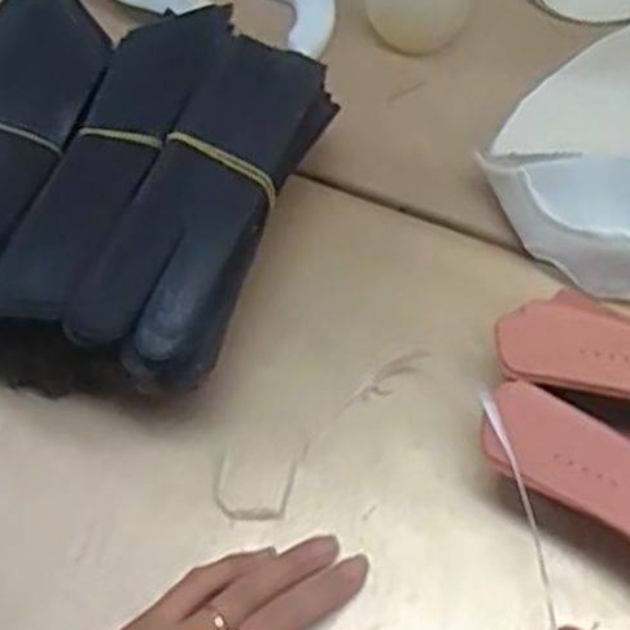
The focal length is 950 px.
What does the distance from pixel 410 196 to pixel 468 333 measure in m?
0.100

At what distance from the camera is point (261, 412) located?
515mm

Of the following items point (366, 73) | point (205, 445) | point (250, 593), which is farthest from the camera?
point (366, 73)

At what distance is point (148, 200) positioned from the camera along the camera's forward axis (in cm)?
47.0

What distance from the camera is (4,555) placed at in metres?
0.489

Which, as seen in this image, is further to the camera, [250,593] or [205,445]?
[205,445]

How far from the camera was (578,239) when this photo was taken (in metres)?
0.505

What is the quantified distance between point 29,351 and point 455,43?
1.077 ft

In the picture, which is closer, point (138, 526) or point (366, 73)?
point (138, 526)

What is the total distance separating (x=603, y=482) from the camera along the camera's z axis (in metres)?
0.423

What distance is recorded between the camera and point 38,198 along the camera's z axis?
1.599ft

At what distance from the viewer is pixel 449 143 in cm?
58.3

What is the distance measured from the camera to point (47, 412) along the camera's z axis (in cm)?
52.5

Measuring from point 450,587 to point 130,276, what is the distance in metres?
0.209

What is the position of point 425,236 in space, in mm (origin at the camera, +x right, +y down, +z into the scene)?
(66, -46, 557)

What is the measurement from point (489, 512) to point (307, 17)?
34.5cm

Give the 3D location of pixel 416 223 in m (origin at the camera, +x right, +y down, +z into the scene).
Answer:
(0.061, -0.055, 0.563)

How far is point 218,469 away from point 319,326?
0.093m

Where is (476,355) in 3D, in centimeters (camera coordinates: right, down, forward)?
(8.8, 2.2, 51.5)

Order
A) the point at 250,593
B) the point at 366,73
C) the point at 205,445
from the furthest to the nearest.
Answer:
the point at 366,73, the point at 205,445, the point at 250,593

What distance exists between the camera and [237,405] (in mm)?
518

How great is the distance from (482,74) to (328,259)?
0.172 meters

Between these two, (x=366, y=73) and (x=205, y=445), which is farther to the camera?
(x=366, y=73)
